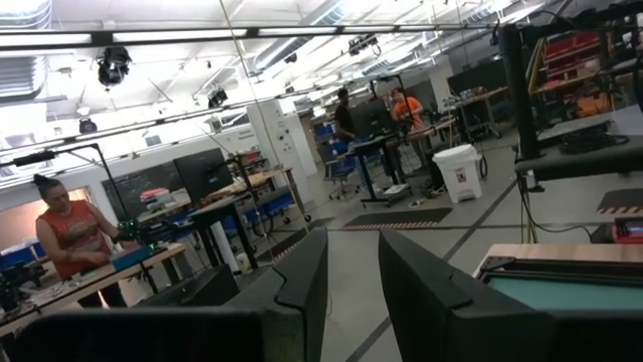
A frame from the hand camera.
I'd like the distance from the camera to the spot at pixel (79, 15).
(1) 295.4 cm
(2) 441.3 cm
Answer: (1)
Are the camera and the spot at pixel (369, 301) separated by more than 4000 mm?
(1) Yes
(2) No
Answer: (2)
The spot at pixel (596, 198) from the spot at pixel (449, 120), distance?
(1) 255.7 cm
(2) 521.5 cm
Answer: (1)
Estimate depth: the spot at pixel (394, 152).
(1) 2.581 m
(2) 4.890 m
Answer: (2)
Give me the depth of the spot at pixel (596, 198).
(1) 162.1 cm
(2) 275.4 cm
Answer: (2)
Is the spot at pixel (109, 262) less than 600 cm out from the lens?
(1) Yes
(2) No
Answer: (1)
